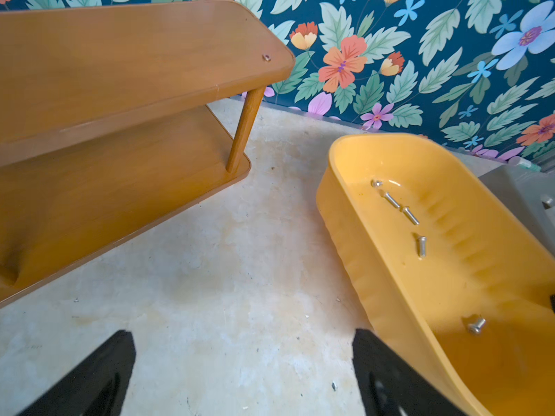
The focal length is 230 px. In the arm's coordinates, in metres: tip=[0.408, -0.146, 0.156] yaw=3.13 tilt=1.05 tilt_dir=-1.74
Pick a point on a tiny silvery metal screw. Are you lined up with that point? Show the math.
Tiny silvery metal screw: at (475, 327)
Spot straight below the gripper: (210, 352)
Error right in the picture ≈ 0.267 m
Error up in the picture ≈ 0.022 m
Picture right, in the arm's axes = (cos(yaw), sin(yaw)) = (cos(3.13), sin(3.13)) = (-1.000, 0.012)
Picture up, in the arm's axes = (-sin(yaw), cos(yaw)) = (-0.012, -1.000)
Move = error right · picture right + error up · picture up = 0.267 · (-1.000, 0.012) + 0.022 · (-0.012, -1.000) = (-0.267, -0.019) m
New position = tip + move = (0.408, -0.146) + (-0.267, -0.019) = (0.141, -0.165) m
Distance to move = √((-0.267)² + (-0.019)²) = 0.268 m
Lined up (within 0.02 m)? 0.268 ≥ 0.02, so no
